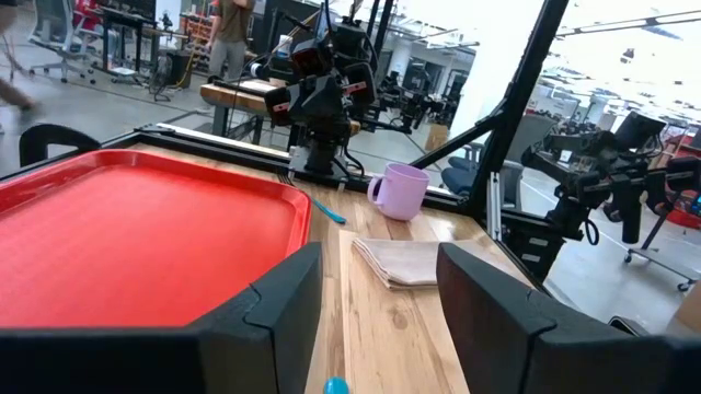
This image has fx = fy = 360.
gripper to the red tray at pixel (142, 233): go left or go right? Use a full sentence.
The side of the gripper that the red tray is on is the left.
How far forward until the jaws are level with the red tray (mm)? Use a full sentence.
The remaining forward travel before the fingers are even with the red tray is 284 mm.
